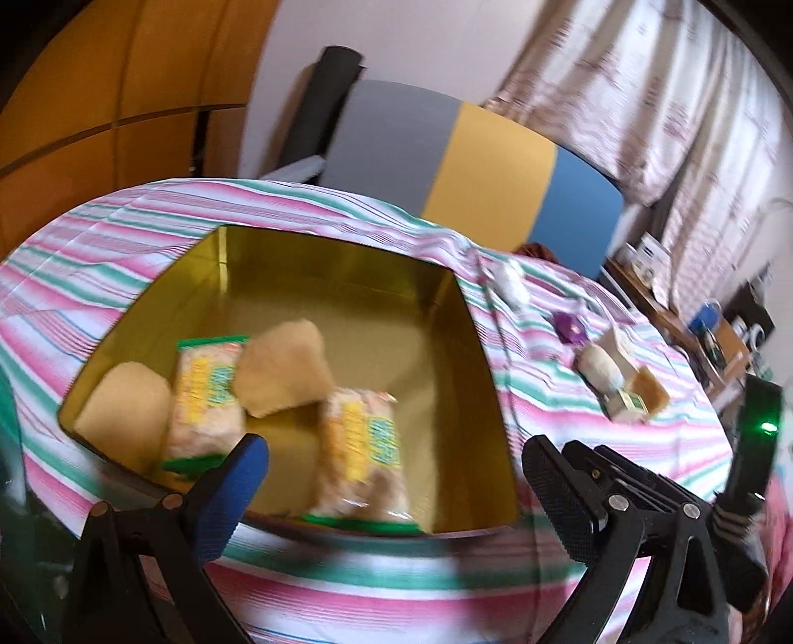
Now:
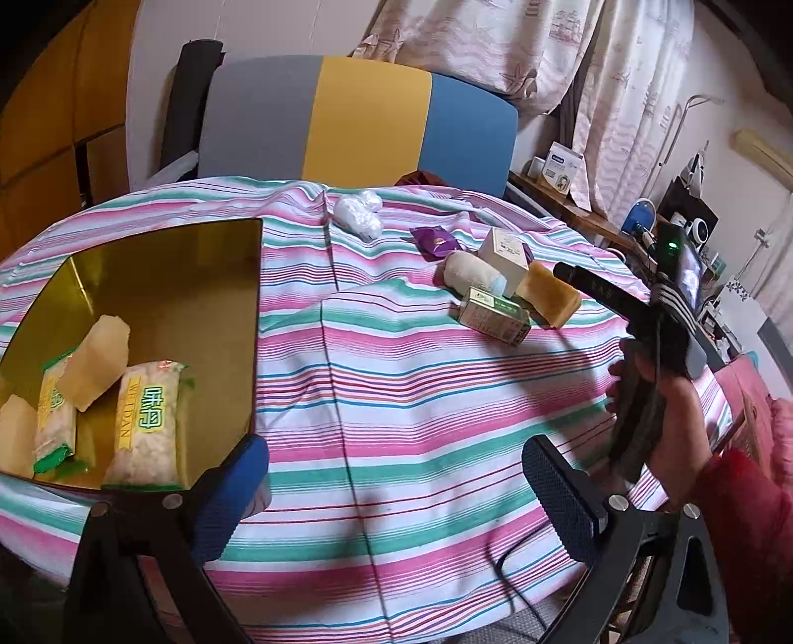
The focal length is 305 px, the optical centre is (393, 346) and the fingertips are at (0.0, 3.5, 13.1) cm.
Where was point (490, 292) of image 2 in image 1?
[614, 385]
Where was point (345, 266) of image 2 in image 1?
[509, 334]
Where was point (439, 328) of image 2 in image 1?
[578, 409]
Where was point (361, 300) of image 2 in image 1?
[535, 375]
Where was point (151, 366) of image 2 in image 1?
[367, 394]
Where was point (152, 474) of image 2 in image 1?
[390, 512]
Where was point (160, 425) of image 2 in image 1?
[399, 463]
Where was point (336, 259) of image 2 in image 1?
[502, 326]
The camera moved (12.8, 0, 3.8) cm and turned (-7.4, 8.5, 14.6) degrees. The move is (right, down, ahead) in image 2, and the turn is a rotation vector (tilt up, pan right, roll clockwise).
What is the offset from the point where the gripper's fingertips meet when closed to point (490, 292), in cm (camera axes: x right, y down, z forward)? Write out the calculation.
In image 1: (614, 385)
Lens distortion: too large to triangulate
Estimated depth ≈ 31.7 cm
Right of the camera ≈ 10.5 cm
Down from the camera ≈ -5.9 cm
Offset = (right, down, depth) - fingertips = (10.5, -5.9, 31.7) - (0.0, 3.5, 13.1) = (10.5, -9.4, 18.6) cm
Between the fingers? no
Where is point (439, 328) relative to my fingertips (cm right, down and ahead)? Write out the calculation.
In image 1: (578, 409)
Lens distortion: too large to triangulate
Estimated depth ≈ 29.1 cm
Right of the camera = (x - centre x) * depth / focal length = (439 - 393) * 29.1 / 305 = 4.4 cm
Down from the camera = (y - centre y) * depth / focal length = (328 - 346) * 29.1 / 305 = -1.7 cm
Offset = (right, down, depth) - fingertips = (4.4, -1.7, 29.1) - (0.0, 3.5, 13.1) = (4.4, -5.2, 16.0) cm
Between the fingers? no
